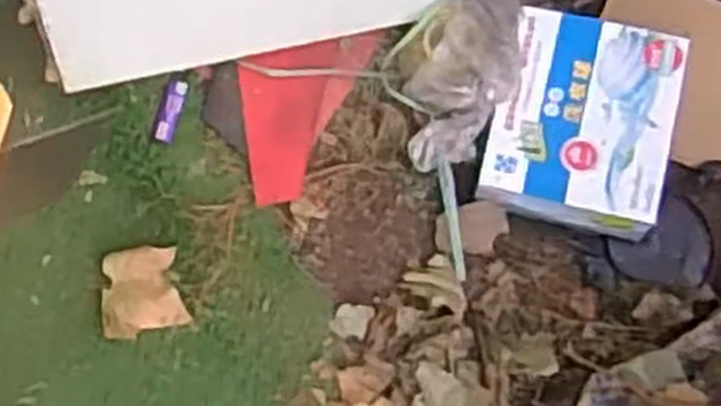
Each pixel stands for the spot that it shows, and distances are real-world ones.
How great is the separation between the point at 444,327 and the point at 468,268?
7.6cm

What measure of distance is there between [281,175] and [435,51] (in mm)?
231

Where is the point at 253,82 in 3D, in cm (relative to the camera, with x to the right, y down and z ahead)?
(-12.7, -14.3, 121.5)

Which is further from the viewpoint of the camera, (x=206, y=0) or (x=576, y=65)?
(x=576, y=65)

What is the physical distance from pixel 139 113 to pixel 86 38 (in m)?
0.137

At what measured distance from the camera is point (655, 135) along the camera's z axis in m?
1.203

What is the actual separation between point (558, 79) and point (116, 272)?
1.856 feet

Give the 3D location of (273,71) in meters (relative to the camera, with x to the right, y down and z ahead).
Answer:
(-0.104, -0.156, 1.222)

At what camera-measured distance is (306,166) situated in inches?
47.61

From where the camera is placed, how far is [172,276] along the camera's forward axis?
120.1 centimetres

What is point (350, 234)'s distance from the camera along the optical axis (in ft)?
4.067

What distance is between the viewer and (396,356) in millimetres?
1204

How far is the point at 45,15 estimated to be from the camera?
1.061 meters

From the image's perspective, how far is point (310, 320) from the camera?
3.897ft

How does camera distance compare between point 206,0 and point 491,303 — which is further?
point 491,303

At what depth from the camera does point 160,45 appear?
1130mm

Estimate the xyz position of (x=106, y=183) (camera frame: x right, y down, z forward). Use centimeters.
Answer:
(-30.8, -2.4, 123.5)

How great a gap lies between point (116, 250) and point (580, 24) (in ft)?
1.999

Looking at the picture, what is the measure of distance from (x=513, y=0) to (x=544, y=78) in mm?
100

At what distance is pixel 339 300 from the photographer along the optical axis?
122.1 cm
